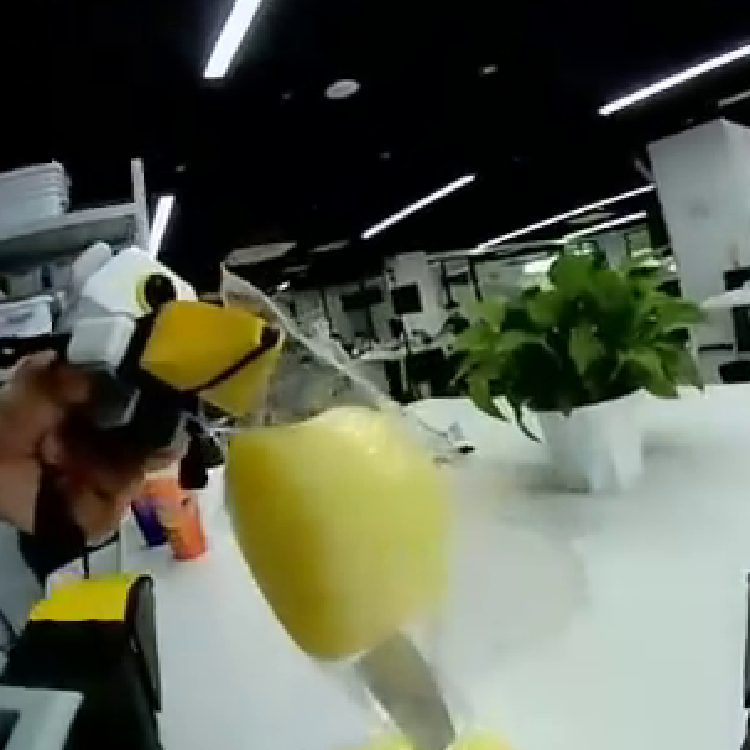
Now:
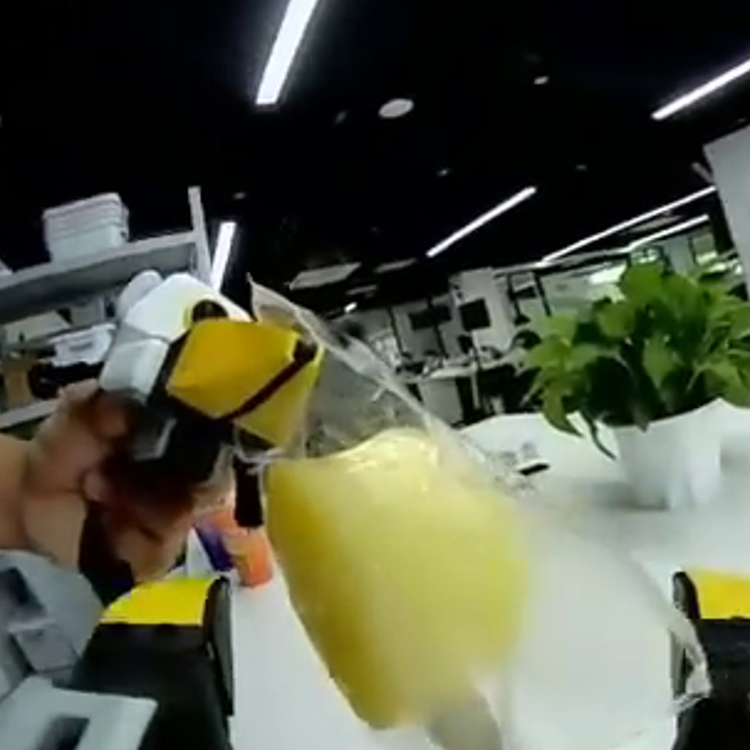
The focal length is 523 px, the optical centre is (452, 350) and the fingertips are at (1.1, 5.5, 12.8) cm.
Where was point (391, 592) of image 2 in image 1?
[343, 559]
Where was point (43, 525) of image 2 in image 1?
out of view
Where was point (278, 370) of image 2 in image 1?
[246, 351]
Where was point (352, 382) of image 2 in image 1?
[308, 363]
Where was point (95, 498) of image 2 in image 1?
[52, 462]
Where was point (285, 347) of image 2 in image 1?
[253, 331]
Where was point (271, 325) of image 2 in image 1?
[238, 310]
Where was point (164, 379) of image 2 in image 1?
[135, 355]
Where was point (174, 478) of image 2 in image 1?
[137, 444]
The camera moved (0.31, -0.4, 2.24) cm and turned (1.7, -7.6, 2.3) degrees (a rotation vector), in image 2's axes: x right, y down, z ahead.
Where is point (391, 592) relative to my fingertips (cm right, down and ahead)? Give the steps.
Same point in image 1: (343, 559)
Lens distortion: too large to triangulate
Estimated depth ≈ 10.3 cm
Right of the camera ≈ -1.3 cm
Down from the camera ≈ 5.2 cm
From the fingertips = (right, down, depth) − fingertips = (-1.3, 5.2, 10.3) − (1.1, 5.5, 12.8) = (-2.4, -0.3, -2.5) cm
Would closing now pinch that exact spot? maybe
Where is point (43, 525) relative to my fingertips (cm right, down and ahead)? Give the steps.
Same point in image 1: out of view, so can't triangulate
Estimated depth ≈ 19.4 cm
Right of the camera ≈ -20.8 cm
Down from the camera ≈ 9.0 cm
From the fingertips = (right, down, depth) − fingertips = (-20.8, 9.0, 19.4) − (1.1, 5.5, 12.8) = (-21.9, 3.5, 6.6) cm
Would closing now pinch that exact spot? no
